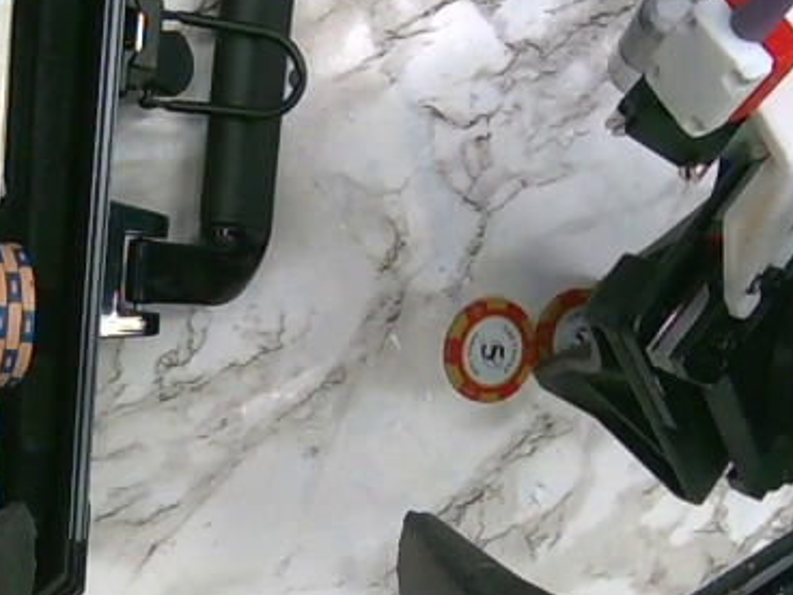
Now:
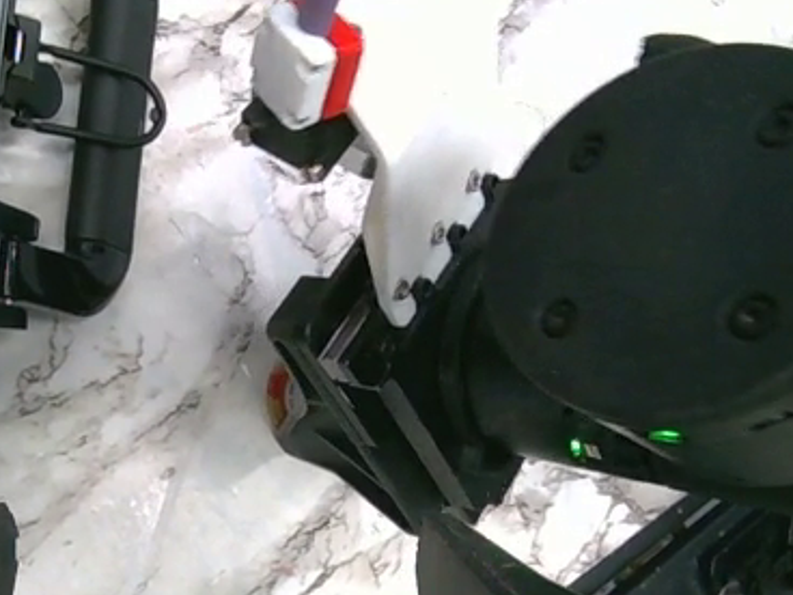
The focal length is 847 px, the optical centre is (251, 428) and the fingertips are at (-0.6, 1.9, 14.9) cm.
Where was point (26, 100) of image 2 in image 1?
[153, 81]
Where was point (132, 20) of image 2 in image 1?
out of view
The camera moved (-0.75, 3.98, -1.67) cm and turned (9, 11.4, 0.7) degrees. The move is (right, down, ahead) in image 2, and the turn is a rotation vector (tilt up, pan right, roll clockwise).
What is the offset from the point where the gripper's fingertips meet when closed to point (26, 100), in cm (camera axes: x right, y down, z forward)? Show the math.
Match in image 1: (153, 81)
Lens distortion: small
Corrected for the turn = (153, 81) rotated by (-9, -11.4, -0.7) degrees = (-18, 219)
Shift in y = 219 - 100 = 119 px
Pixels from centre = 219 - 428 = -209 px
Depth = (focal length * move down - pixels from centre * move ahead) / shift = (847 * 3.98 - (-209) * (-1.67)) / 119 = (3371.06 - 349.03) / 119 = 3022.03 / 119 = 25.4 cm
Right of the camera = (x - centre x) * depth / focal length = (26 - 251) * 25.4 / 847 = -6.7 cm
Down from the camera = (y - centre y) * depth / focal length = (100 - 428) * 25.4 / 847 = -9.8 cm
From the fingertips = (right, down, depth) - fingertips = (-6.7, -9.8, 25.4) - (-0.6, 1.9, 14.9) = (-6.1, -11.7, 10.5) cm
Would the fingertips close on that exact spot? no
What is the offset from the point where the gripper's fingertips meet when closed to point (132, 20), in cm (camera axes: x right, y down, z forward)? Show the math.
Match in image 1: out of view, so can't triangulate
Depth by eye: about 27.9 cm
Right of the camera: about -4.0 cm
Down from the camera: about -13.6 cm
From the fingertips = (right, down, depth) - fingertips = (-4.0, -13.6, 27.9) - (-0.6, 1.9, 14.9) = (-3.4, -15.5, 13.0) cm
Would the fingertips close on that exact spot? no
